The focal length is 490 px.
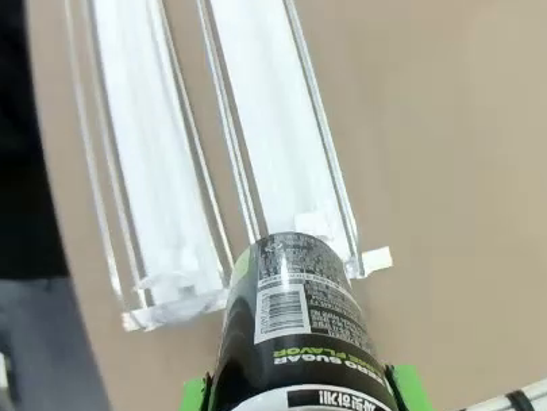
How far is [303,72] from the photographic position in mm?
433

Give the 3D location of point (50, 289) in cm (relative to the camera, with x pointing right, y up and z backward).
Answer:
(-69.3, -24.7, -139.3)

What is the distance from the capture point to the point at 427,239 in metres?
0.419

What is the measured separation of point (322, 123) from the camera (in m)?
0.430

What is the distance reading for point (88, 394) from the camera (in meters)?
1.349

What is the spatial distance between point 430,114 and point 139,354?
13.74 inches

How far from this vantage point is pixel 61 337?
137.5 centimetres

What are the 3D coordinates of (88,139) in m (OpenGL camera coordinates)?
(-0.178, 0.066, -0.449)

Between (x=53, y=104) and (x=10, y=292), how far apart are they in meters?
1.199

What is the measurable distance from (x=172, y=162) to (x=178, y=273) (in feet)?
0.328

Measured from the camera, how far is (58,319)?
1.381 metres

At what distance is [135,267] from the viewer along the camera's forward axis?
0.436 meters

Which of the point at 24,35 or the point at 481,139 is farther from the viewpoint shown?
the point at 24,35

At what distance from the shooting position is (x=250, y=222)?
0.428 metres

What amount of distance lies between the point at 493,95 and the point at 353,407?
39.9cm

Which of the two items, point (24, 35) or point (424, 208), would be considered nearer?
point (424, 208)

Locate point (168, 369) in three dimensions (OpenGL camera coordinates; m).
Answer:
(-0.099, -0.151, -0.429)

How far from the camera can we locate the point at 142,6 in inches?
17.69

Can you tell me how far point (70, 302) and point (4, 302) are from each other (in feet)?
0.850

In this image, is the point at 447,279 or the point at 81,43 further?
the point at 81,43

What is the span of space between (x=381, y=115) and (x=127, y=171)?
237mm

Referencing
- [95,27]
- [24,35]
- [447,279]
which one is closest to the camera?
[447,279]

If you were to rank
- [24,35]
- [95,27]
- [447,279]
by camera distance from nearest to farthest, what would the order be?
[447,279] → [95,27] → [24,35]
